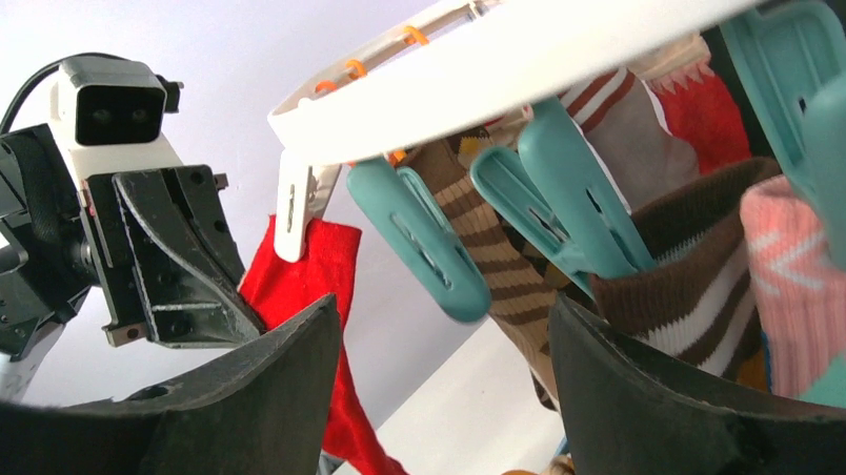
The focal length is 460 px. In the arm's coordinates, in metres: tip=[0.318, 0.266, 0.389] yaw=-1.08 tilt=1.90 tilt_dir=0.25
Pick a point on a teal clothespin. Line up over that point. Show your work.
Teal clothespin: pixel (391, 194)
Where the gripper would land: (445, 303)
Offset right in the picture ≈ 0.009 m (measured parallel to the ground, though from here the point appears left of the landing spot)
Offset up in the picture ≈ 0.001 m
Picture right, in the arm's axes = (cos(yaw), sin(yaw)) = (cos(-1.08), sin(-1.08)) = (0.471, -0.882)
Picture up, in the arm's axes = (-sin(yaw), cos(yaw)) = (0.882, 0.471)
Move = offset right × picture right + offset up × picture up = 0.009 × (0.471, -0.882) + 0.001 × (0.882, 0.471) = (0.005, -0.007) m
Target = tip + move = (0.318, 0.266) + (0.005, -0.007) = (0.323, 0.259) m
Length of the move = √(0.005² + (-0.007)²) = 0.009 m
Already lined up (within 0.02 m)? 0.009 < 0.02, so yes
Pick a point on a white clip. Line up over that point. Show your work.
White clip: pixel (307, 181)
Where the gripper would land: (445, 303)
Offset right in the picture ≈ -0.033 m
Offset up in the picture ≈ 0.055 m
Picture right, in the arm's axes = (cos(yaw), sin(yaw)) = (cos(-1.08), sin(-1.08)) = (0.471, -0.882)
Picture up, in the arm's axes = (-sin(yaw), cos(yaw)) = (0.882, 0.471)
Move = offset right × picture right + offset up × picture up = -0.033 × (0.471, -0.882) + 0.055 × (0.882, 0.471) = (0.033, 0.055) m
Target = tip + move = (0.318, 0.266) + (0.033, 0.055) = (0.351, 0.321) m
Length of the move = √(0.033² + 0.055²) = 0.064 m
Already lined up (within 0.02 m)? 0.064 ≥ 0.02, so no
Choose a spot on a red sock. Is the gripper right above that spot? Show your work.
Red sock: pixel (713, 139)
Where the gripper would land: (445, 303)
Offset right in the picture ≈ 0.181 m
Offset up in the picture ≈ 0.267 m
Picture right, in the arm's axes = (cos(yaw), sin(yaw)) = (cos(-1.08), sin(-1.08)) = (0.471, -0.882)
Picture up, in the arm's axes = (-sin(yaw), cos(yaw)) = (0.882, 0.471)
Move = offset right × picture right + offset up × picture up = 0.181 × (0.471, -0.882) + 0.267 × (0.882, 0.471) = (0.321, -0.034) m
Target = tip + move = (0.318, 0.266) + (0.321, -0.034) = (0.639, 0.232) m
Length of the move = √(0.321² + (-0.034)²) = 0.323 m
Lined up (within 0.02 m)? 0.323 ≥ 0.02, so no
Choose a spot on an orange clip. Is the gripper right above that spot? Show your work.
Orange clip: pixel (351, 63)
Where the gripper would land: (445, 303)
Offset right in the picture ≈ -0.018 m
Offset up in the picture ≈ 0.189 m
Picture right, in the arm's axes = (cos(yaw), sin(yaw)) = (cos(-1.08), sin(-1.08)) = (0.471, -0.882)
Picture up, in the arm's axes = (-sin(yaw), cos(yaw)) = (0.882, 0.471)
Move = offset right × picture right + offset up × picture up = -0.018 × (0.471, -0.882) + 0.189 × (0.882, 0.471) = (0.158, 0.105) m
Target = tip + move = (0.318, 0.266) + (0.158, 0.105) = (0.476, 0.371) m
Length of the move = √(0.158² + 0.105²) = 0.190 m
Lined up (within 0.02 m)? 0.190 ≥ 0.02, so no
